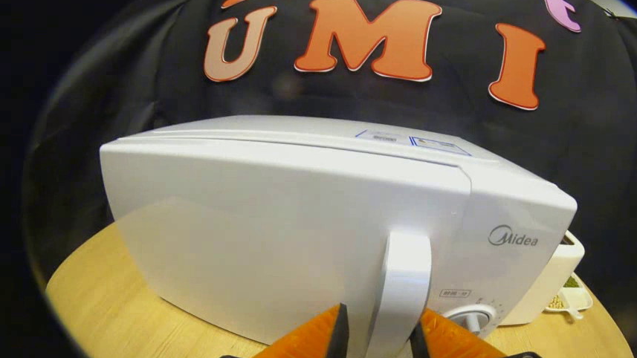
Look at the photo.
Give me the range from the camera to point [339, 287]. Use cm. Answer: I'd say 12.6 cm.
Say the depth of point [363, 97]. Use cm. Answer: 56.7 cm, roughly.
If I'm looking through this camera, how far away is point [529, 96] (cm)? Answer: Approximately 40.2 cm.
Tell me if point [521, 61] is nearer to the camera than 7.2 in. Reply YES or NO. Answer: NO
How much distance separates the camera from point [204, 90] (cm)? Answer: Around 73.8 cm.
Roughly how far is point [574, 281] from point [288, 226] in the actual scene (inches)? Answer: Estimated: 20.4 in.
